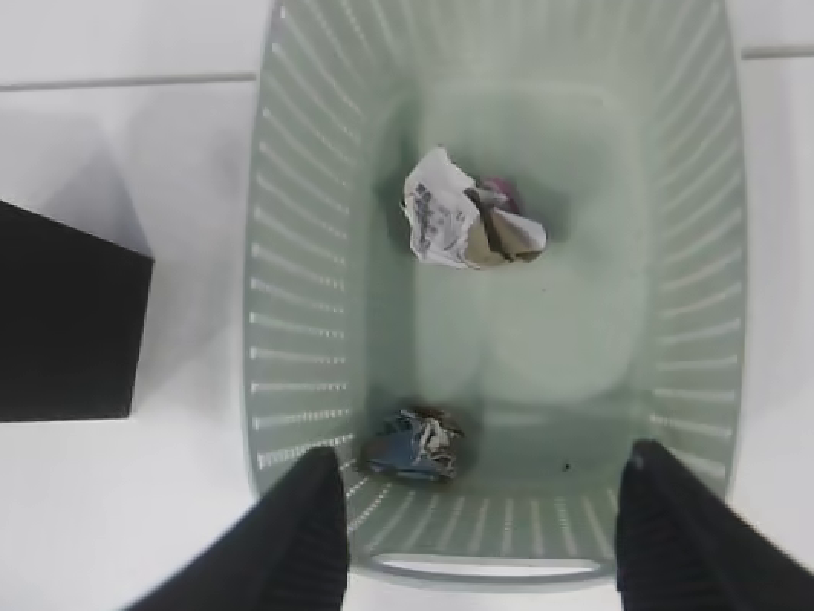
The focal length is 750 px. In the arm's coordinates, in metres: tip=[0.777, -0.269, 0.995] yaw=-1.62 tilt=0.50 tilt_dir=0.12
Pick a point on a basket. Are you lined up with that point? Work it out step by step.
Basket: at (583, 84)
Where the gripper would land: (510, 396)
Error right in the picture ≈ 0.033 m
Error up in the picture ≈ 0.135 m
Picture right, in the arm's axes = (cos(yaw), sin(yaw)) = (cos(-1.62), sin(-1.62)) = (-0.049, -0.999)
Picture up, in the arm's axes = (-sin(yaw), cos(yaw)) = (0.999, -0.049)
Move = error right · picture right + error up · picture up = 0.033 · (-0.049, -0.999) + 0.135 · (0.999, -0.049) = (0.133, -0.040) m
Goal = tip + move = (0.777, -0.269) + (0.133, -0.040) = (0.910, -0.309) m
Length of the move = √(0.133² + (-0.040)²) = 0.139 m
Lined up (within 0.02 m)? 0.139 ≥ 0.02, so no
